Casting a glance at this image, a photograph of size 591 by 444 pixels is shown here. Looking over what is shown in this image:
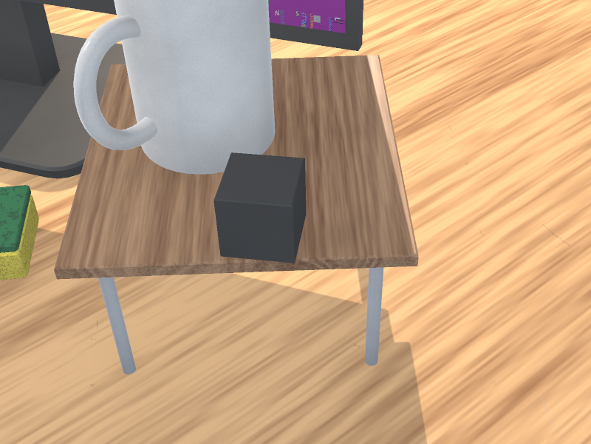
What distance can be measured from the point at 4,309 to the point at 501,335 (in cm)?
28.5

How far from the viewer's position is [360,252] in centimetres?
36.8

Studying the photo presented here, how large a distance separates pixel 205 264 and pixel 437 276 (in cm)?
17.5

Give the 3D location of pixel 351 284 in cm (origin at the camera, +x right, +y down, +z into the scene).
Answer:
(3.3, 3.7, 48.5)

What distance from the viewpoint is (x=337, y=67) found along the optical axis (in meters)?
0.488

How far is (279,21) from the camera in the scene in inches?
20.43

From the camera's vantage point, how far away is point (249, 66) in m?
0.387

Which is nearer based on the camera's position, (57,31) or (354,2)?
(354,2)

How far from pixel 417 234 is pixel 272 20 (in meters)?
0.163

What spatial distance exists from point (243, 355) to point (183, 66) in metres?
0.163

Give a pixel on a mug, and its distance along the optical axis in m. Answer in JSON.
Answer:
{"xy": [185, 81], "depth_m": 0.378}

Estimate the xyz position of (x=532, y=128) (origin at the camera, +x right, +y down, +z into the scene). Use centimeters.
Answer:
(17.3, -6.8, 59.9)

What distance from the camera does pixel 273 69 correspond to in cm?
48.8

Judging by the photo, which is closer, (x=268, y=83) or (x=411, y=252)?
(x=411, y=252)

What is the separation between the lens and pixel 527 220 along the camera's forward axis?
52.4 centimetres

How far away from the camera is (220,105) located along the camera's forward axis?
0.390 metres

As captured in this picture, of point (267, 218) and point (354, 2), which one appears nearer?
point (267, 218)

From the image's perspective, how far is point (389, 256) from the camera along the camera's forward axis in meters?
0.367
